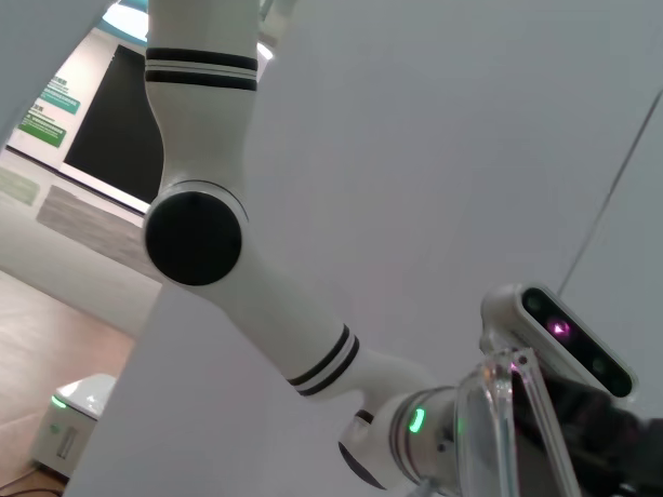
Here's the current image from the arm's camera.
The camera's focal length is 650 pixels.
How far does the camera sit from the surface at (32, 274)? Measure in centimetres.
281.5 centimetres
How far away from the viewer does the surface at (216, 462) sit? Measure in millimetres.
719 millimetres
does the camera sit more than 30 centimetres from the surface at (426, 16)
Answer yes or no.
yes
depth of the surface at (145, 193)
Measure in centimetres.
353.4 centimetres
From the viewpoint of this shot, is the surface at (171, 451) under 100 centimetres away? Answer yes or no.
yes
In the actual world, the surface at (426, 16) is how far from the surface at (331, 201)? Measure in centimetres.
22.9 centimetres
